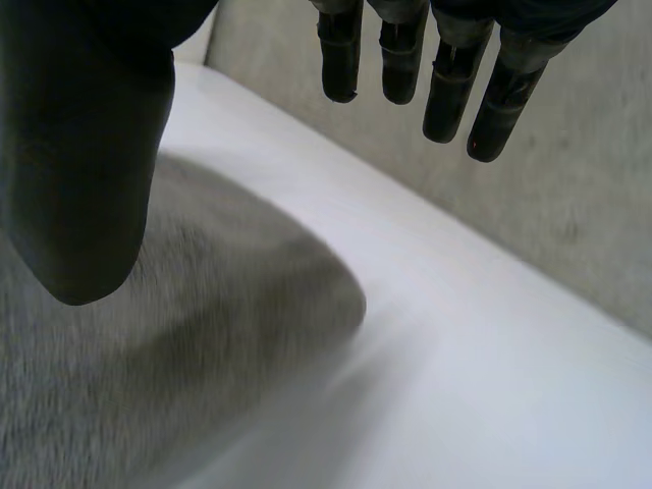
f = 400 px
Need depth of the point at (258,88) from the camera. Depth: 81 cm.
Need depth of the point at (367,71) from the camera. Depth: 68 cm.
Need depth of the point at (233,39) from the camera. Depth: 83 cm.
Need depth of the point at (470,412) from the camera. Depth: 27 cm.
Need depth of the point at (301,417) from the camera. Depth: 23 cm.
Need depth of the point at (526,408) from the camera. Depth: 30 cm.
